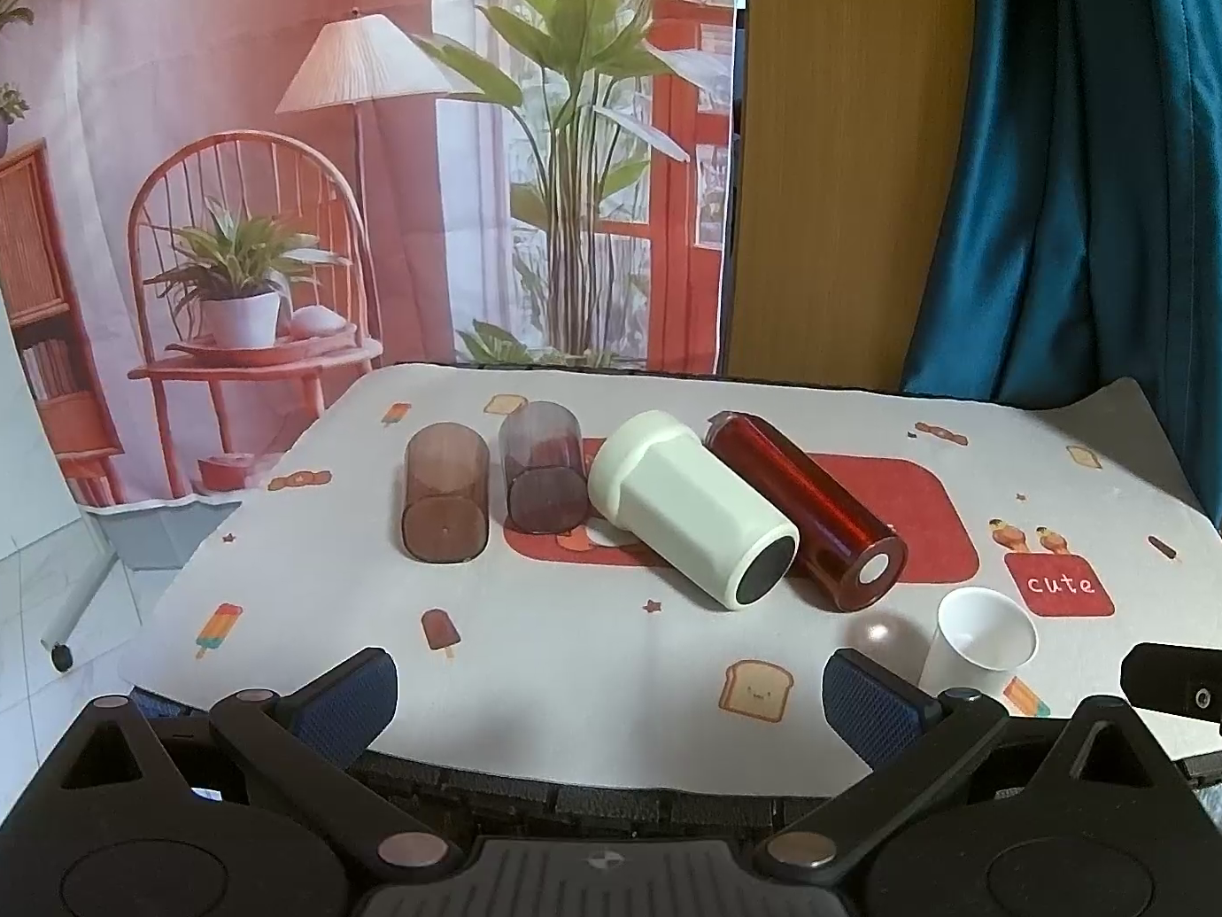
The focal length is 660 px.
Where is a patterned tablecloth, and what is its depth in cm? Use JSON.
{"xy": [602, 651], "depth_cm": 40.7}
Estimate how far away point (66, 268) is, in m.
0.752
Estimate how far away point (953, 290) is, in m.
0.636
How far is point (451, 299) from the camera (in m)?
0.893
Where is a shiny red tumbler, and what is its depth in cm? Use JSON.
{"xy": [806, 501], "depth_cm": 45.7}
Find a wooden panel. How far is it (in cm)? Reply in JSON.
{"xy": [850, 137], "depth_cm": 65.9}
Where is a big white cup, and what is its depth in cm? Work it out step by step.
Location: (691, 509)
Endpoints: (604, 442), (784, 574)
Span in pixels = sqrt((784 - 604)^2 + (574 - 442)^2) = 223 px
Real span ≈ 15.3 cm
Depth = focal length * real span / span in pixels = 660 * 15.3 / 223 = 45.3 cm
